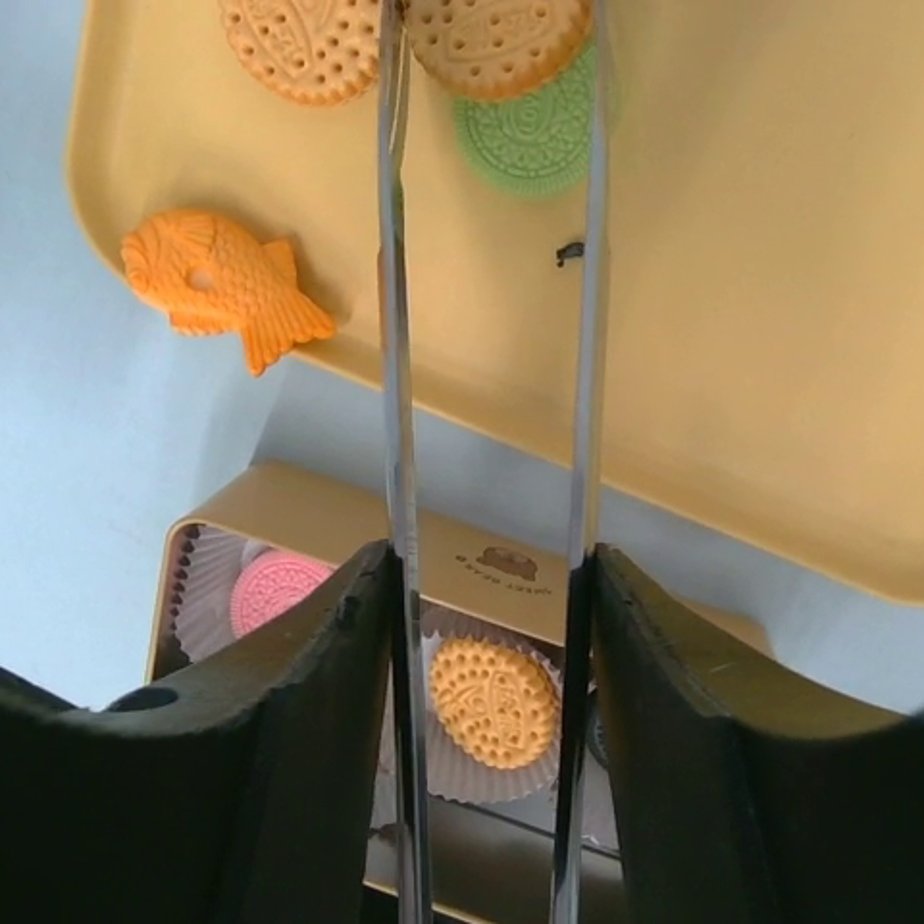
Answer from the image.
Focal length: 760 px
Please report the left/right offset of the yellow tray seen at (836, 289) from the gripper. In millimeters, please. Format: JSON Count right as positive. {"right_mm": 96}
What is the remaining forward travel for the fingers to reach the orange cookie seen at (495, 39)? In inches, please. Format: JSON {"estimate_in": 4.6}
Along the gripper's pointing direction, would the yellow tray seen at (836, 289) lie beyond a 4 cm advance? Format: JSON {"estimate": true}
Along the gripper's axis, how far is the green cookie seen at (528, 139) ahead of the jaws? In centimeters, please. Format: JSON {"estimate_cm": 11.4}
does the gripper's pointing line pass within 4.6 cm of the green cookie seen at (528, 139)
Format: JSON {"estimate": true}
